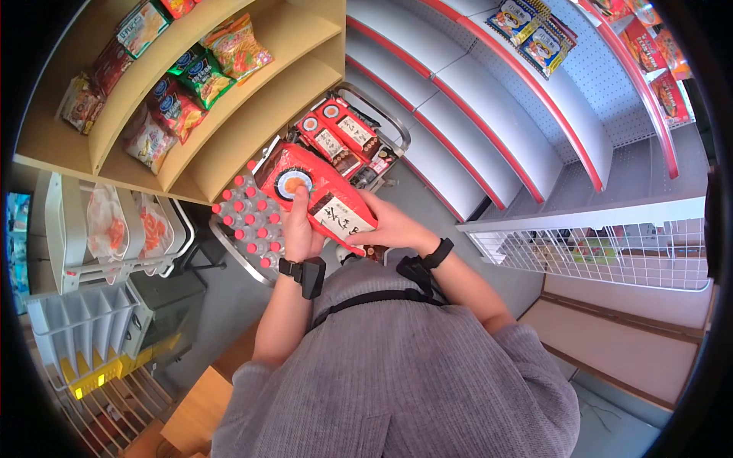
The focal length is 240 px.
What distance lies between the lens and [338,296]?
429 mm

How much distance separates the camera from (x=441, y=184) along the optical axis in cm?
141.3

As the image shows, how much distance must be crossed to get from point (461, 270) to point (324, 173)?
0.922 ft

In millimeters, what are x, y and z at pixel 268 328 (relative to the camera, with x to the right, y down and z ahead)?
(-171, 183, 362)

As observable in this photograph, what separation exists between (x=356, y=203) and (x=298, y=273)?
151 millimetres

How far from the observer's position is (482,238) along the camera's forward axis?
54.15 inches

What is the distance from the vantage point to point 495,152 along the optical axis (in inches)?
42.48

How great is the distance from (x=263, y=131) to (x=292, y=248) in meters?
0.75

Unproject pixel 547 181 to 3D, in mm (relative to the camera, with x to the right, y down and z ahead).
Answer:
(845, -203, 833)

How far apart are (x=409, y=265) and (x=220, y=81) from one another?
0.74 metres

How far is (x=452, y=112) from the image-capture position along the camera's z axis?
42.14 inches

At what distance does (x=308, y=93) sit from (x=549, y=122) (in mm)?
1095

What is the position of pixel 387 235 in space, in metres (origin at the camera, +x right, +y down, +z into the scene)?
(0.039, 0.019, 0.415)

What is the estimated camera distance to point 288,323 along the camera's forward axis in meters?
0.36

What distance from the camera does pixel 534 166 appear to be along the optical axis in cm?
82.5

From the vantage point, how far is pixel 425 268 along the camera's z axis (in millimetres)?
419

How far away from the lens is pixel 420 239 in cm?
40.4

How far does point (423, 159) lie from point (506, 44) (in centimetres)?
96.2
